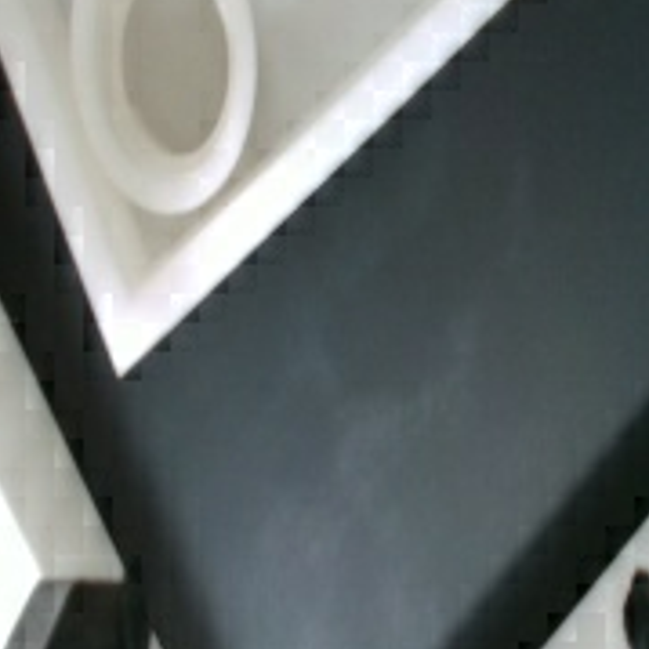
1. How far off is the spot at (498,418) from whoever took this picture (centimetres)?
Maybe 15.2 centimeters.
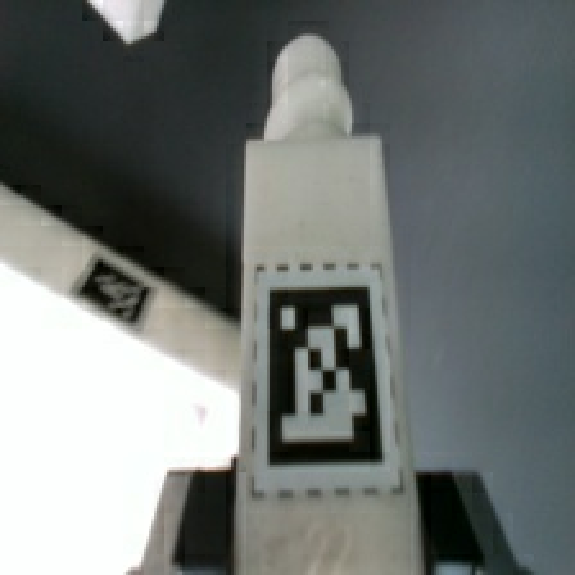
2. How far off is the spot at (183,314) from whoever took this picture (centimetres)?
Maybe 16.1 centimeters.
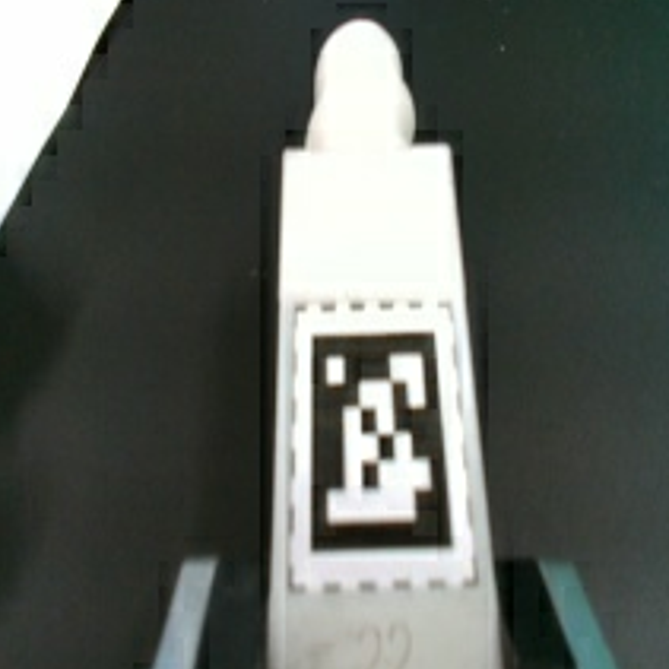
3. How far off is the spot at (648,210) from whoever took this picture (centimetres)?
Maybe 12.7 centimeters.
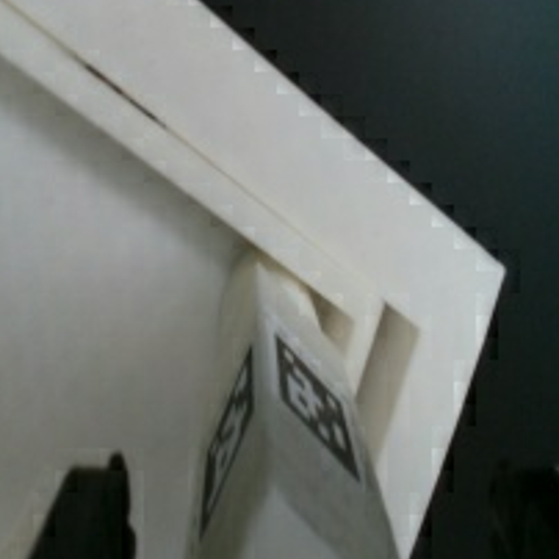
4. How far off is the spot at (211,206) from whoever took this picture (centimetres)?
Maybe 12.3 centimeters.
